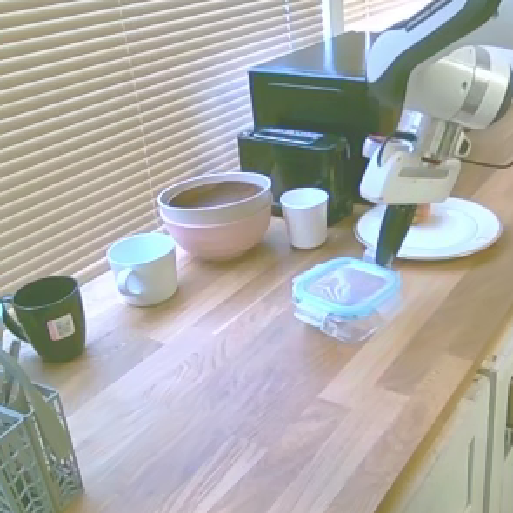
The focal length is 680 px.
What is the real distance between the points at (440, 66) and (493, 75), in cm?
6.5
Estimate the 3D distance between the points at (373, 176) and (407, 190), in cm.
6.9
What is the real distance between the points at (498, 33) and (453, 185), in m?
0.40
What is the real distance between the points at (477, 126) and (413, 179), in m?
0.13
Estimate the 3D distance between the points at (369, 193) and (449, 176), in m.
0.18
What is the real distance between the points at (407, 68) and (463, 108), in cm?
9.6
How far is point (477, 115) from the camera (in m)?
0.81
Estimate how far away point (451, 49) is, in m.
0.69
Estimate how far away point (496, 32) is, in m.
0.64
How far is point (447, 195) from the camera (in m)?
1.02
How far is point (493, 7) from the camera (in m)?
0.62
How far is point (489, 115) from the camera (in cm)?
81.1
